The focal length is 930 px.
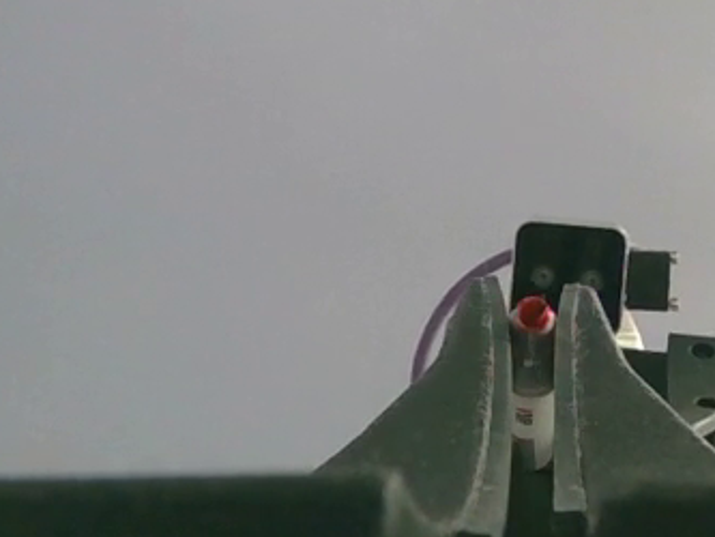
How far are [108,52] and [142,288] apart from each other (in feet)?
0.727

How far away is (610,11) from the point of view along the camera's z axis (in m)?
0.853

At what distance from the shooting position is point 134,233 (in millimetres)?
883

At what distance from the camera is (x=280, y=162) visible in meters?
0.876

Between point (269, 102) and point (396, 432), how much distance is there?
0.816m

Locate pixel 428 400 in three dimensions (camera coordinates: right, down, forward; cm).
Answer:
(0.8, 1.3, 9.7)

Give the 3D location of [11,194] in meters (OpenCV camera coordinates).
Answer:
(-0.299, -0.069, 0.897)

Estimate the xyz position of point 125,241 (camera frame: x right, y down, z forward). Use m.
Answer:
(-0.200, -0.027, 0.883)

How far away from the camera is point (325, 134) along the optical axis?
2.867 feet

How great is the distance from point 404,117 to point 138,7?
268 millimetres

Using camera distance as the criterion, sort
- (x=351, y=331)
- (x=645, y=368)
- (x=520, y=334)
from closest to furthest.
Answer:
(x=520, y=334) → (x=645, y=368) → (x=351, y=331)

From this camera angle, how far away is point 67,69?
2.965 feet

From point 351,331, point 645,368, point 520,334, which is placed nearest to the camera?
point 520,334

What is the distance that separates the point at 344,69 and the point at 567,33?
21.5 cm

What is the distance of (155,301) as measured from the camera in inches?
34.46

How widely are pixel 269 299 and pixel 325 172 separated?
0.124 metres

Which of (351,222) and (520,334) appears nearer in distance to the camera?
(520,334)

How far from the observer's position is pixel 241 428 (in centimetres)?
85.7

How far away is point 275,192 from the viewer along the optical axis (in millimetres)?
874

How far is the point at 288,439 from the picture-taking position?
0.852m

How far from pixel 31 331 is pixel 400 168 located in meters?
0.349

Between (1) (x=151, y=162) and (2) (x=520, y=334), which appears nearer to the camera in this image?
(2) (x=520, y=334)
